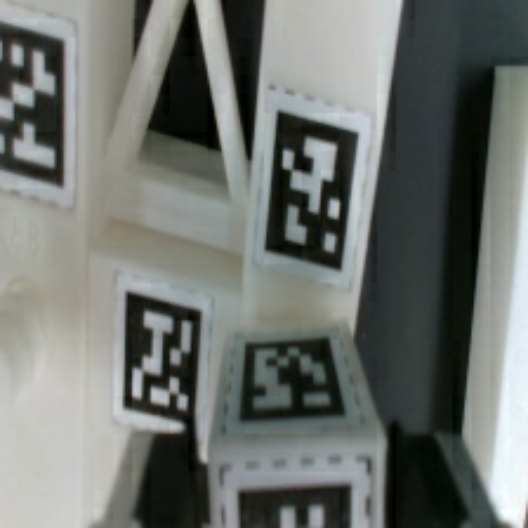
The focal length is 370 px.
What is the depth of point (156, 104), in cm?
18.5
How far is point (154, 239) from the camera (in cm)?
10.1
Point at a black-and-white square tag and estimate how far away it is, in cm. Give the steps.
Position in the image: (314, 168)
Opposite edges: (261, 181), (360, 195)
Span in the image = sqrt((360 - 261)**2 + (195 - 181)**2) = 100 px
True span ~ 2.4 cm
Depth = focal length * true span / span in the image = 370 * 2.4 / 100 = 8.9 cm
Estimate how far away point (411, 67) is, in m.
0.179
